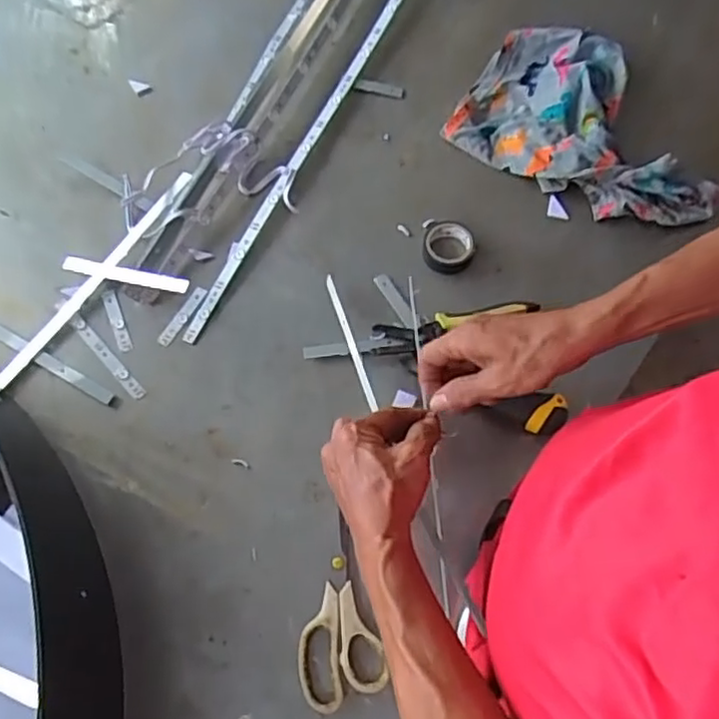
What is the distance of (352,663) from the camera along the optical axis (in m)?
0.562

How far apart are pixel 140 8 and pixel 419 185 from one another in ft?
1.444

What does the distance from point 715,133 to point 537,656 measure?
693mm

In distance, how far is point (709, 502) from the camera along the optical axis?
332mm

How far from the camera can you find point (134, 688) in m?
0.546

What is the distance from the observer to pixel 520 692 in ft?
1.296

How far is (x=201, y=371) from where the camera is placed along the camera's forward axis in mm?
674

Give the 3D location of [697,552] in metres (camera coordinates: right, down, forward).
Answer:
(0.160, 0.092, 0.324)

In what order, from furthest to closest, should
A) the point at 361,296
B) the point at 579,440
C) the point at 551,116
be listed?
1. the point at 551,116
2. the point at 361,296
3. the point at 579,440

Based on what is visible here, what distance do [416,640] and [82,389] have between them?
1.405 ft

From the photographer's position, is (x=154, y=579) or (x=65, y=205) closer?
(x=154, y=579)

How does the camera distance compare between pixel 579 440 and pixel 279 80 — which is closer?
pixel 579 440

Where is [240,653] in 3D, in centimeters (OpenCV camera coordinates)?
(-10.4, 25.7, 56.8)

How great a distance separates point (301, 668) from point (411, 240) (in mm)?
447

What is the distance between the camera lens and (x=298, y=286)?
2.368 feet

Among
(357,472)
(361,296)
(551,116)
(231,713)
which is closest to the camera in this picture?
(357,472)

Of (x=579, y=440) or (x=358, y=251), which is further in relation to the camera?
(x=358, y=251)

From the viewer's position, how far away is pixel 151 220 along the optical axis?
0.727m

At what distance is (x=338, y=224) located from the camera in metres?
0.744

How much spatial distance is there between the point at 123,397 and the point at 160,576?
18.4 centimetres

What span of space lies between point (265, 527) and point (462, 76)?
617mm

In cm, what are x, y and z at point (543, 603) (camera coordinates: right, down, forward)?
(10.5, 14.0, 38.2)

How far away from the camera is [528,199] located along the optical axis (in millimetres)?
764
